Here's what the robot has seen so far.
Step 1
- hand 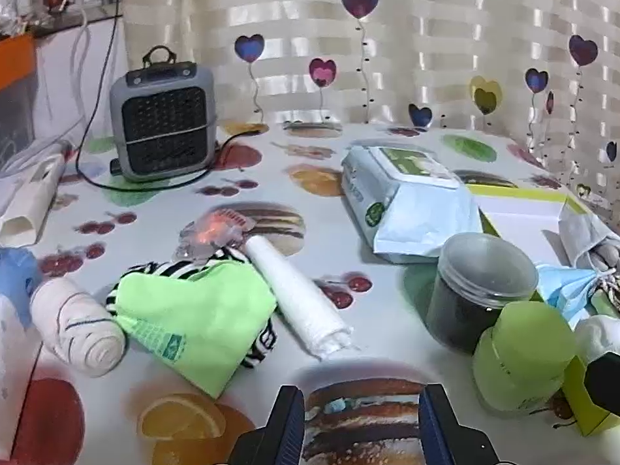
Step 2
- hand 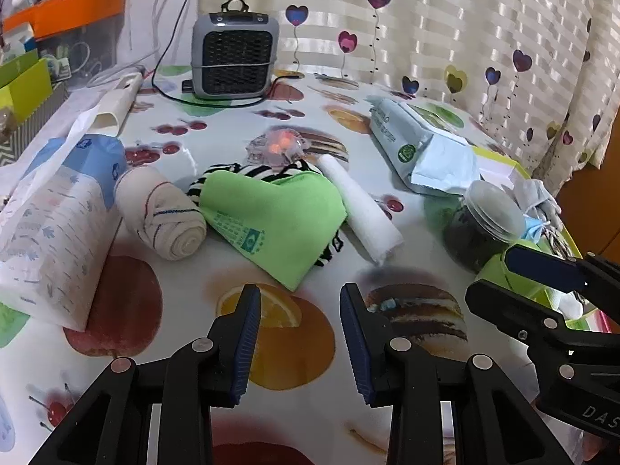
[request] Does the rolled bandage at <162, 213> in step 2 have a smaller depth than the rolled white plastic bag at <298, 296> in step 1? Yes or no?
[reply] Yes.
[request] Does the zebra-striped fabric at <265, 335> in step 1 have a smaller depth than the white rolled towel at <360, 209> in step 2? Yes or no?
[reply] No.
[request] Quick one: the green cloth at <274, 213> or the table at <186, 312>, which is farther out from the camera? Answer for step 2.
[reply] green cloth
